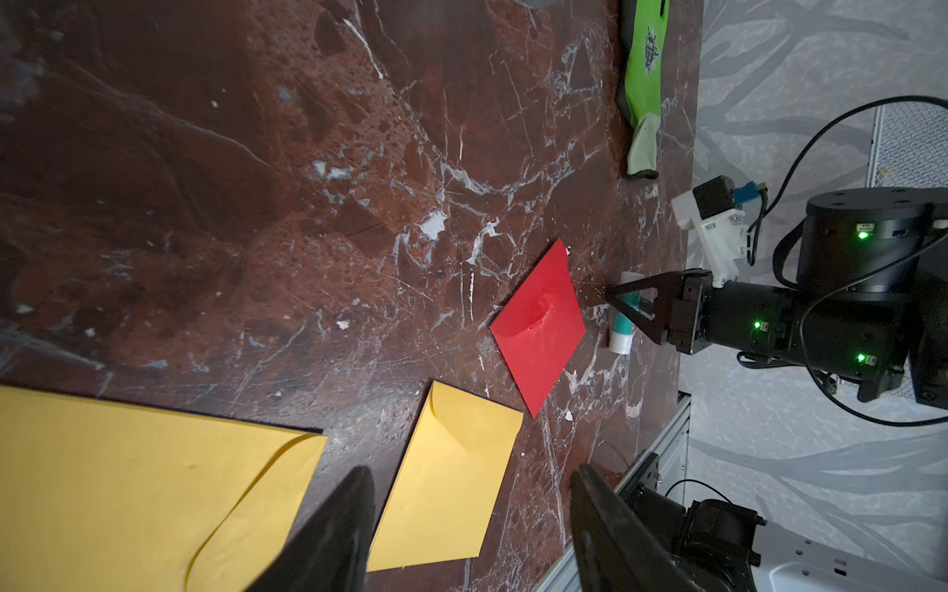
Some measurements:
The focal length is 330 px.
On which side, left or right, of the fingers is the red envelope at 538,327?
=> Right
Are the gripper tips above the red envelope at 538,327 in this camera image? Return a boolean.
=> False
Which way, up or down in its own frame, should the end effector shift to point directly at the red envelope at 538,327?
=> Down
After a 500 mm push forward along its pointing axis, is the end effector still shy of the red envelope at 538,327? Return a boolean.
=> False
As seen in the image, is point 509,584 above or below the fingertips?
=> Below
